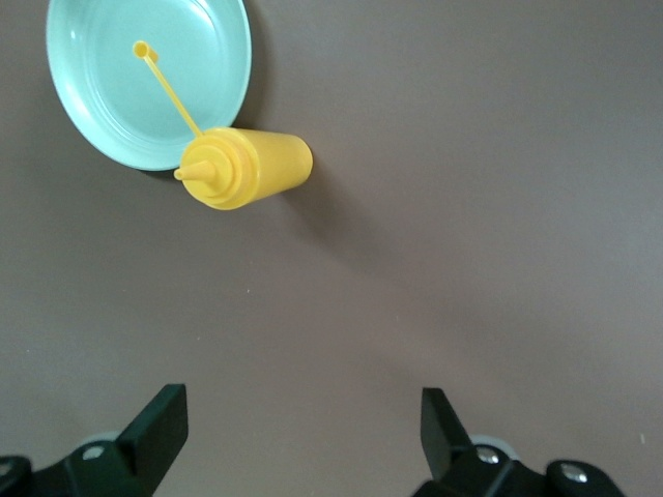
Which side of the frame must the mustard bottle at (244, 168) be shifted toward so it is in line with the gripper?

right

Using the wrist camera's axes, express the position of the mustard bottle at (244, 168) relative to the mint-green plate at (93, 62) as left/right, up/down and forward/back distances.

0.178 m to the right; 0.132 m down; 0.153 m back

